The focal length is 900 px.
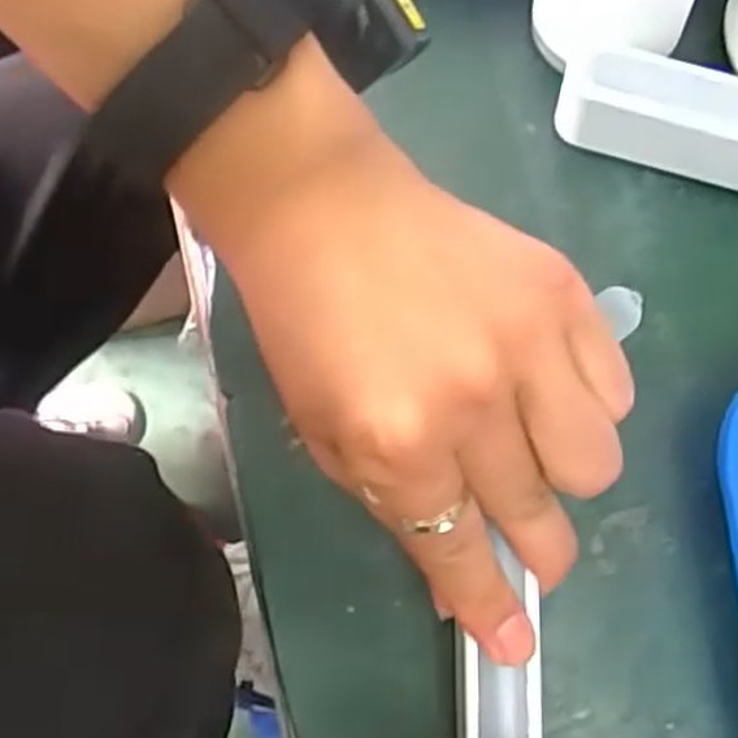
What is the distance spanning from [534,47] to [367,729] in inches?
10.30

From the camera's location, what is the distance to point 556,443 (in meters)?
0.23

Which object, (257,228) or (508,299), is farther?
(257,228)

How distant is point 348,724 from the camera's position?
0.30 meters

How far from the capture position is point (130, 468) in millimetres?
251

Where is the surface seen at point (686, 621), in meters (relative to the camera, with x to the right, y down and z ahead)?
(0.113, 0.090, 0.307)

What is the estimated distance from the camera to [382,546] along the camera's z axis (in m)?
0.31

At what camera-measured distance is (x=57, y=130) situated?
0.56m

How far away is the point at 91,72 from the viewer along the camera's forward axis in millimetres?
240

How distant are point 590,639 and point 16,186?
428mm

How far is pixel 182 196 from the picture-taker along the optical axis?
0.832ft

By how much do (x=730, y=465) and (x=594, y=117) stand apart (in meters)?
0.13

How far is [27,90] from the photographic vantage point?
1.842 feet

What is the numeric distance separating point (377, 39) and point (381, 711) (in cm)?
21.7

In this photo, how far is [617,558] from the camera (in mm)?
313

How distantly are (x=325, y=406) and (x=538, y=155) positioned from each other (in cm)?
17.2

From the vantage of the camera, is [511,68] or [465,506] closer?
[465,506]

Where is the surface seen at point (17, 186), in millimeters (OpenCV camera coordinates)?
(-204, -106, 557)

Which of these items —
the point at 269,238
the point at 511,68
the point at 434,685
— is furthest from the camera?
the point at 511,68

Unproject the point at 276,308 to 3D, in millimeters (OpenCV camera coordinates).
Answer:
(-25, -16, 248)

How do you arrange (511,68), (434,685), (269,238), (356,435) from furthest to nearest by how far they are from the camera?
1. (511,68)
2. (434,685)
3. (269,238)
4. (356,435)

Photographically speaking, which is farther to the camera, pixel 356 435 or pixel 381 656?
pixel 381 656
